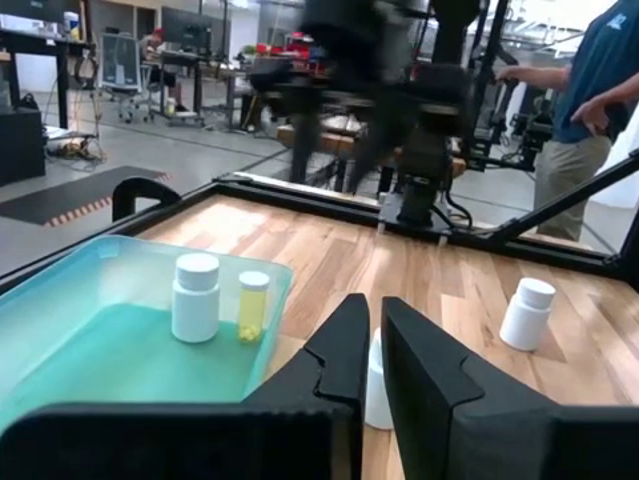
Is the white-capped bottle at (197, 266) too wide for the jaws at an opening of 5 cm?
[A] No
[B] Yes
A

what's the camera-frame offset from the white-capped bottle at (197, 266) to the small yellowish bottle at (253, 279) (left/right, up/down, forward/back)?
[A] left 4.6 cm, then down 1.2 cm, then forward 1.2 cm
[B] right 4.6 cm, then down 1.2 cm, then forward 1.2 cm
B

